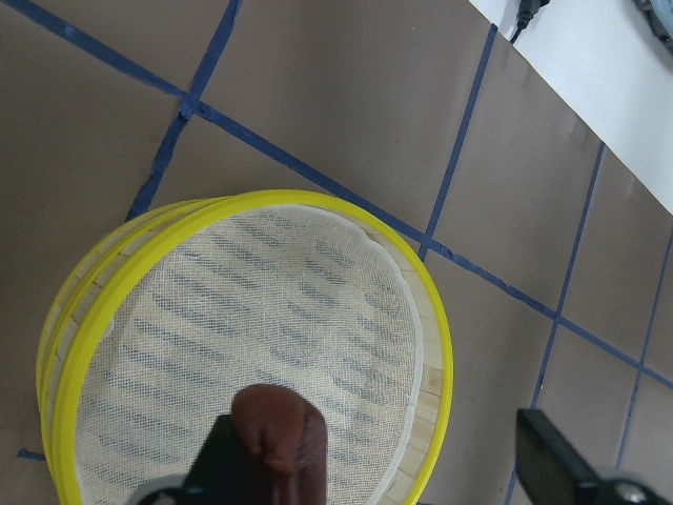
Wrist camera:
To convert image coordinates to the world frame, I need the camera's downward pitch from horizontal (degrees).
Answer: 56°.
